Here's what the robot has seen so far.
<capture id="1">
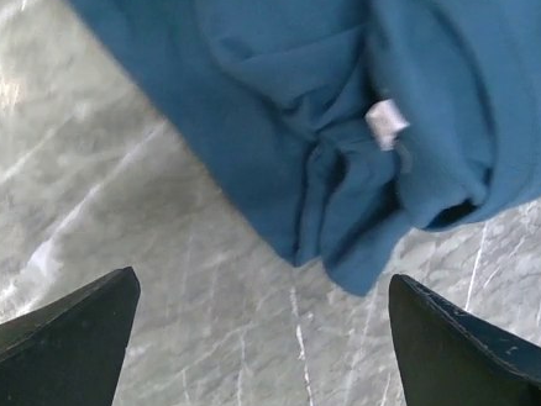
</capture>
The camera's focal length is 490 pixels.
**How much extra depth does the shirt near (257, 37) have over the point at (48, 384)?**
11.1 cm

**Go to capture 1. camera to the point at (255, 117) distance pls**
22.9 cm

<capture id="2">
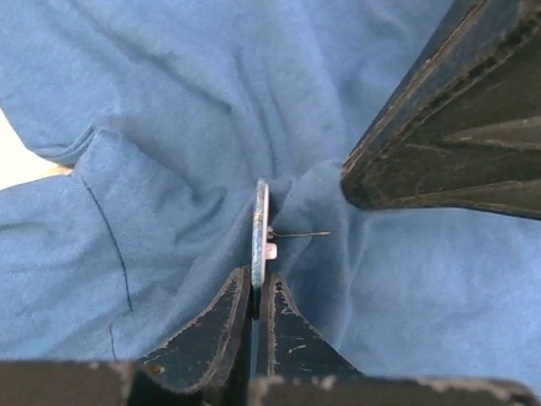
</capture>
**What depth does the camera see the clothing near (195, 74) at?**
17.9 cm

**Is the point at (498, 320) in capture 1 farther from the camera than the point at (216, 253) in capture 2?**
Yep

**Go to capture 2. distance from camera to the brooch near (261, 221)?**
13.5 cm

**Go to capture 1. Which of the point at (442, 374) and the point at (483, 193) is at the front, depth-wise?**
The point at (442, 374)

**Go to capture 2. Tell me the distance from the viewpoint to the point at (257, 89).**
19.2 cm

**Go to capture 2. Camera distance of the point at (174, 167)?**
19.3 cm

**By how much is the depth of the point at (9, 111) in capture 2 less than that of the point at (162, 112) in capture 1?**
3.2 cm

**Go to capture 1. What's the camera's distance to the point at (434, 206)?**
22.5 cm

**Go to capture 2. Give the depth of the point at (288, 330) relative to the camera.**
9.7 cm

